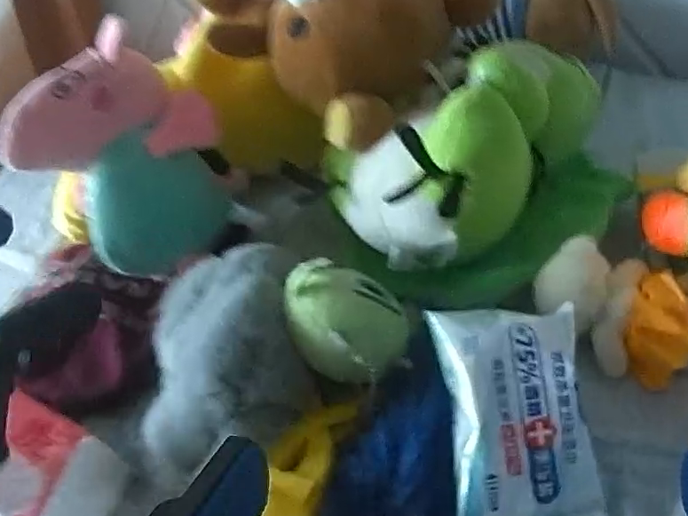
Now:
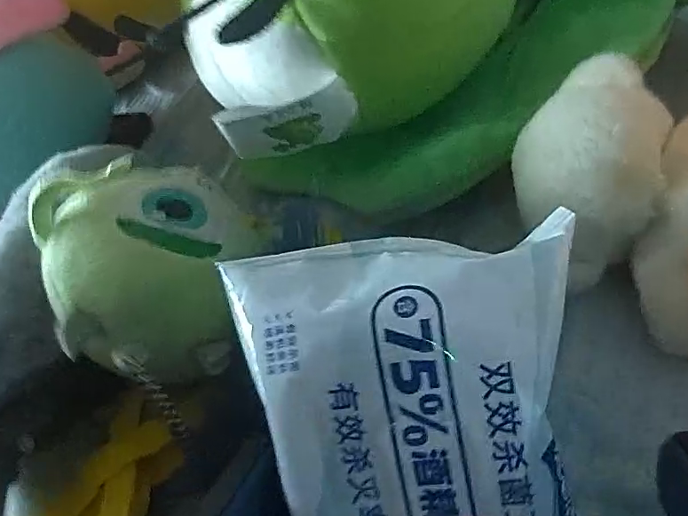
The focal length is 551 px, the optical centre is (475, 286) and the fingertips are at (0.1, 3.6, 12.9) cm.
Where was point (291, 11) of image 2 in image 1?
[442, 199]
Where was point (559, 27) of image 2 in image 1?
[550, 213]
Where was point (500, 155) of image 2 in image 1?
[525, 281]
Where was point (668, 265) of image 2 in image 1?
[608, 334]
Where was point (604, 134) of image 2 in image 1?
[581, 273]
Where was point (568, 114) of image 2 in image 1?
[563, 263]
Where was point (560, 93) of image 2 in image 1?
[559, 253]
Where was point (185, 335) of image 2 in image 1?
[389, 351]
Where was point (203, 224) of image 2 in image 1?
[388, 298]
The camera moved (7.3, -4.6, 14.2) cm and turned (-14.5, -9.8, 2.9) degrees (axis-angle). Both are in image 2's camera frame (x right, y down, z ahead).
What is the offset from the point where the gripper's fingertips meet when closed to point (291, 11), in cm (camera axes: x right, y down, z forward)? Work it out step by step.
Match in image 1: (442, 199)
Lens distortion: too large to triangulate
Depth: about 12.2 cm
Right of the camera: about -4.7 cm
Down from the camera: about -7.0 cm
From the fingertips = (right, down, depth) - fingertips = (-4.7, -7.0, 12.2) - (0.1, 3.6, 12.9) = (-4.8, -10.6, -0.7) cm
Is that point where the fingertips would close? no
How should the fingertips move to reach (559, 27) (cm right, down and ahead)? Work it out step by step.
Match in image 1: (550, 213)
Lens distortion: significant, but it mostly cancels in the depth
Corrected for the turn = (550, 213) rotated by (14.5, 9.8, -2.9) degrees = (651, 49)
Parallax in x = 651 - 559 = 92 px
Pixels from centre = 651 - 475 = 176 px
Depth = (focal length * move right - pixels from centre * move ahead) / parallax = (551 * 7.3 - 176 * 14.2) / 92 = (4022.3 - 2499.2) / 92 = 1523.1 / 92 = 16.6 cm
Right of the camera: about 2.8 cm
Down from the camera: about -8.6 cm
From the fingertips = (right, down, depth) - fingertips = (2.8, -8.6, 16.6) - (0.1, 3.6, 12.9) = (2.7, -12.2, 3.7) cm
Is that point where the fingertips would close? no
